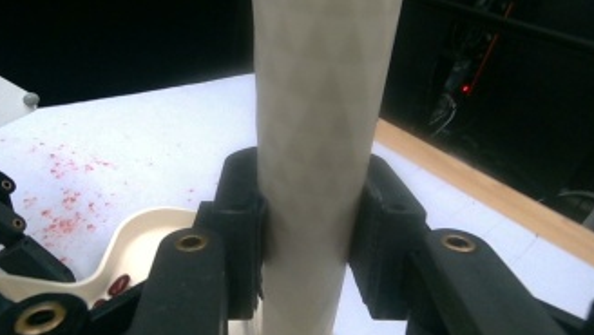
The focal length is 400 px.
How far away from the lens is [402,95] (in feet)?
5.05

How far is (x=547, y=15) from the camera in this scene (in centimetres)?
163.9

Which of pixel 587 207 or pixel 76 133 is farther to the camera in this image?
pixel 587 207

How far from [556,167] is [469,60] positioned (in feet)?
1.93

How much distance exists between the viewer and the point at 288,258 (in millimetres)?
90

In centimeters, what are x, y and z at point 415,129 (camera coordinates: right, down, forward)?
(53.4, -17.2, 182.8)

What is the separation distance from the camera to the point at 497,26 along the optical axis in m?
1.01

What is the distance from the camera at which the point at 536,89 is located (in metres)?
1.62

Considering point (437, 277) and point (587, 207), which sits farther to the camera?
point (587, 207)

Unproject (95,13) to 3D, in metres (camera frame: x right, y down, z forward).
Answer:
(-0.443, -0.338, 0.832)

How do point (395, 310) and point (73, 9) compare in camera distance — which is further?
point (73, 9)

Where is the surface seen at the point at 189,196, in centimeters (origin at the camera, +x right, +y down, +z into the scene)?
(-8.8, 2.4, 31.4)

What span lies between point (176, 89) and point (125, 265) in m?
0.29

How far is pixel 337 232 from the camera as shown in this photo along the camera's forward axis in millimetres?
87

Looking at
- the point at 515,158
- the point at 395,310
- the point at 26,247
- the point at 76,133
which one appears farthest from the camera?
the point at 515,158

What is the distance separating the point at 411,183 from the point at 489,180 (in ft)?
0.43

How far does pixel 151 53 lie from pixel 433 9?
778 mm

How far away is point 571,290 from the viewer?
30.9 centimetres

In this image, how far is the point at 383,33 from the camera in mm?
65

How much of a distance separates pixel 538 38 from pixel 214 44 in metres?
0.83

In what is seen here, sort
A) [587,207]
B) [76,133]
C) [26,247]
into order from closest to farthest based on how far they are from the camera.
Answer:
[26,247] → [76,133] → [587,207]

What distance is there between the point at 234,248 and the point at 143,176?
0.27 m

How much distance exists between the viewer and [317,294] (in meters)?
0.10
